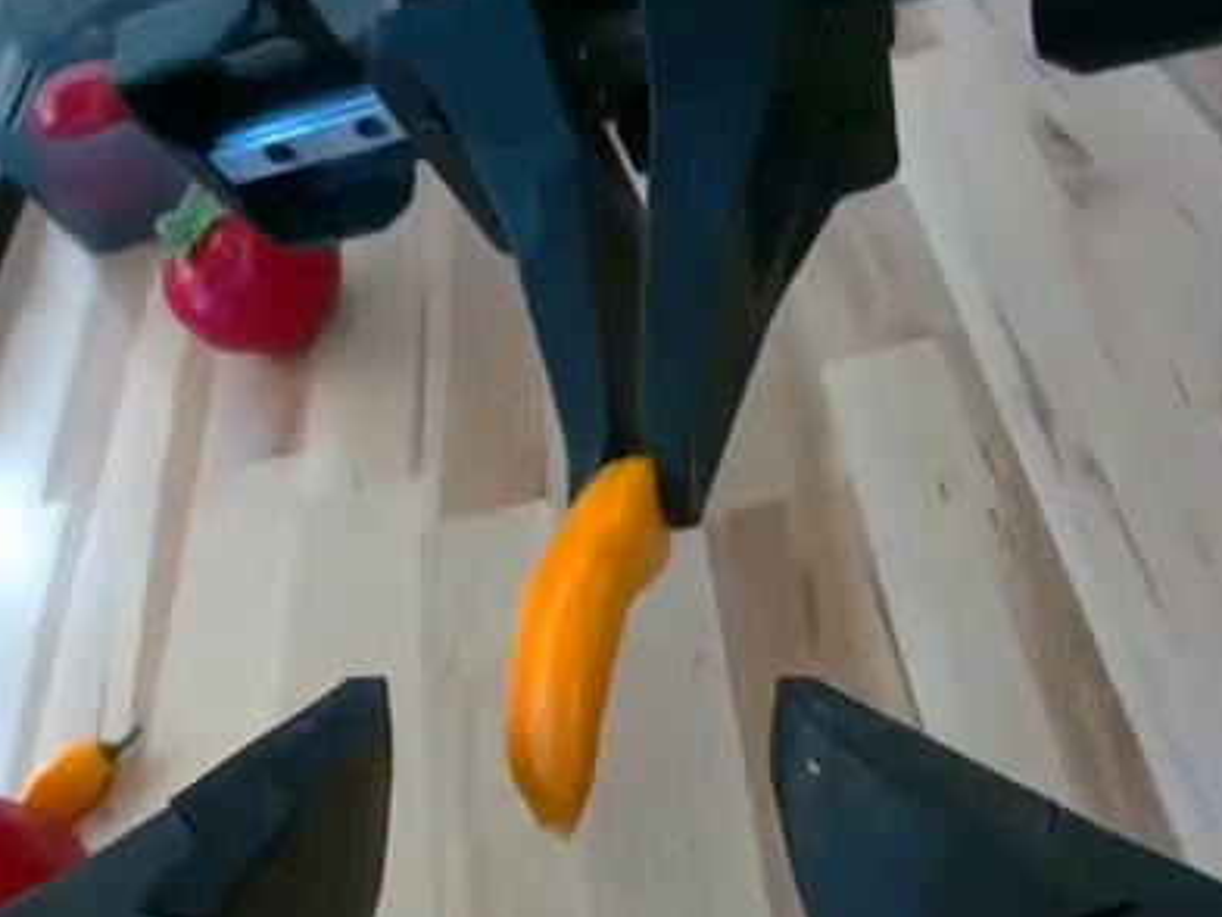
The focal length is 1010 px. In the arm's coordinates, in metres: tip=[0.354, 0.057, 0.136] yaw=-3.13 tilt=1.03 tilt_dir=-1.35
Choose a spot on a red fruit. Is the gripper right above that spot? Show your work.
Red fruit: pixel (250, 291)
Spot straight below the gripper: (595, 730)
Gap right in the image: about -0.137 m
Gap up in the image: about 0.242 m
Image right, in the arm's axes = (cos(yaw), sin(yaw)) = (cos(-3.13), sin(-3.13)) = (-1.000, -0.012)
Image up, in the arm's axes = (-sin(yaw), cos(yaw)) = (0.012, -1.000)
Move = gap right * image right + gap up * image up = -0.137 * (-1.000, -0.012) + 0.242 * (0.012, -1.000) = (0.140, -0.240) m
Target = tip + move = (0.354, 0.057) + (0.140, -0.240) = (0.494, -0.183) m
Distance to move = sqrt(0.140^2 + (-0.240)^2) = 0.278 m
Lined up (within 0.02 m)? 0.278 >= 0.02, so no
